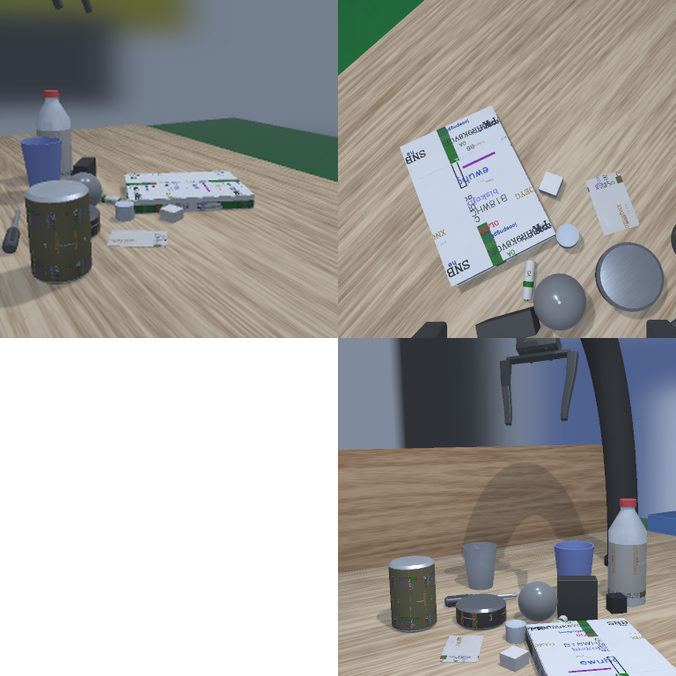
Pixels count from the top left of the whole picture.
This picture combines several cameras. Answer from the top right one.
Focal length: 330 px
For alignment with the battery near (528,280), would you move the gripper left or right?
Going by the photo, left.

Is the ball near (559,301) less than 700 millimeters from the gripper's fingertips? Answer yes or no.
yes

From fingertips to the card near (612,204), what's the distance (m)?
Around 0.363 meters, I'd say.

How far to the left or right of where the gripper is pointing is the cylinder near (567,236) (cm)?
2.6 centimeters right, roughly.

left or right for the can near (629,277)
Right, no doubt.

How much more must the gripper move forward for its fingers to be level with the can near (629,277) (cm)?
28.2 centimeters forward.

